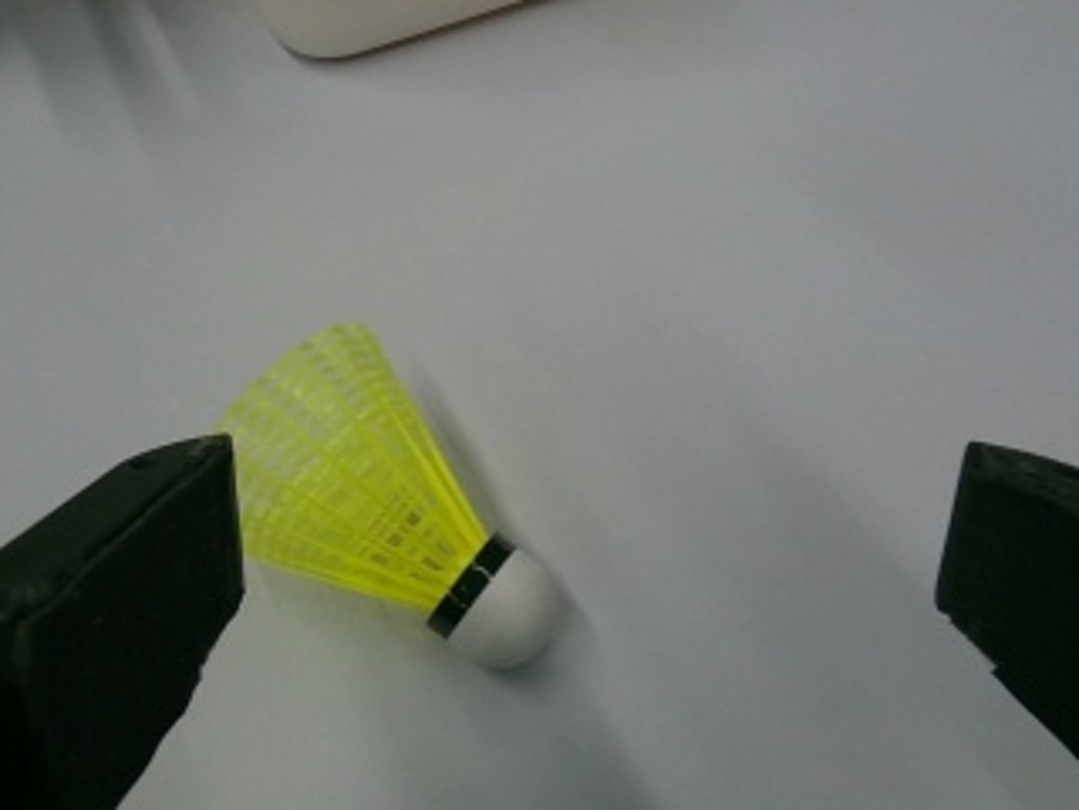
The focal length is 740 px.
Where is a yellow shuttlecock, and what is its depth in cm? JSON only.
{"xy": [359, 514], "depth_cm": 15.5}
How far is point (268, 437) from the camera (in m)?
0.151
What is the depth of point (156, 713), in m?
0.072
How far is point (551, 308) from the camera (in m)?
0.239
